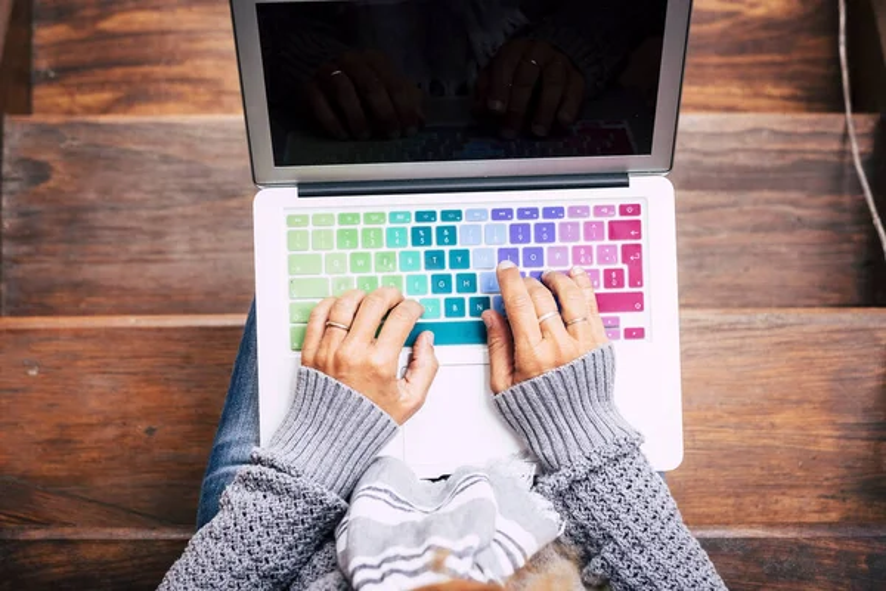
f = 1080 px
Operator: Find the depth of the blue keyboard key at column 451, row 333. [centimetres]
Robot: 83.1
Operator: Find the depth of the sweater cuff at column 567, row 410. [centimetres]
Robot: 80.4
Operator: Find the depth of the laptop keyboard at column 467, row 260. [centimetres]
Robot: 83.1
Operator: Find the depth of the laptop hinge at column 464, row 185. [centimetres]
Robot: 83.1
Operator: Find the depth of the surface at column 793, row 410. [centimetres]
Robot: 98.0
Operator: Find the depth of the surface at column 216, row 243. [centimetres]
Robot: 107.2
